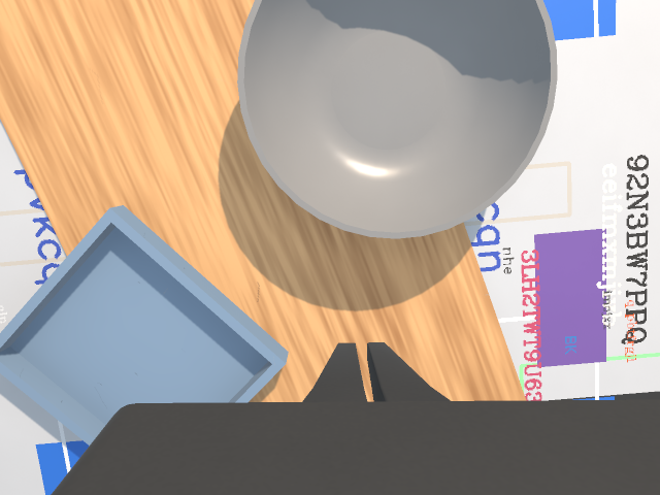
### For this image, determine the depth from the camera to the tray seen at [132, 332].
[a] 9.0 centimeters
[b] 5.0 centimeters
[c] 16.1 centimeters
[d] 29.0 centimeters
d

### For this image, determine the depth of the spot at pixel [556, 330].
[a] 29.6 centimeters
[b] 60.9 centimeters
a

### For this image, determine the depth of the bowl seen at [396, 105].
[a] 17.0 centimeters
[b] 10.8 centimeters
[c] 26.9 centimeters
c

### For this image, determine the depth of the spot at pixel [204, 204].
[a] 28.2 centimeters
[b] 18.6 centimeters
a

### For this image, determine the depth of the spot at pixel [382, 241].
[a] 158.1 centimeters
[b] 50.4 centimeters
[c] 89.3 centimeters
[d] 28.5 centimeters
d

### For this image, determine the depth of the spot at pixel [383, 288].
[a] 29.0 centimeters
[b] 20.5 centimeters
a

